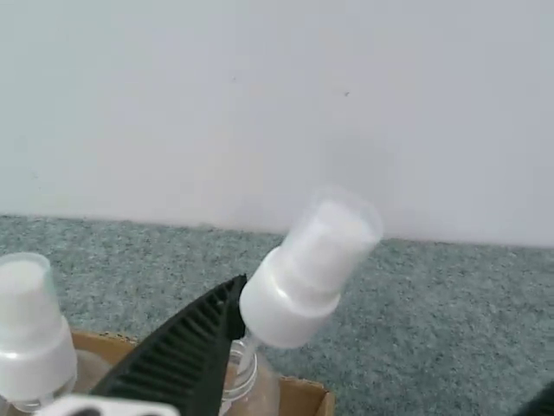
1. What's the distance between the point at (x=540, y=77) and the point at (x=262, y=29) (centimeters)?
18.9 centimetres
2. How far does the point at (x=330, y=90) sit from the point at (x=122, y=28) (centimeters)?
14.2 centimetres
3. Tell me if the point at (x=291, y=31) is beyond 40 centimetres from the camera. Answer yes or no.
No
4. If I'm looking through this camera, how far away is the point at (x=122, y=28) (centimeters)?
25.2 centimetres
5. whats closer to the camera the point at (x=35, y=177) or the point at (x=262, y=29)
The point at (x=262, y=29)
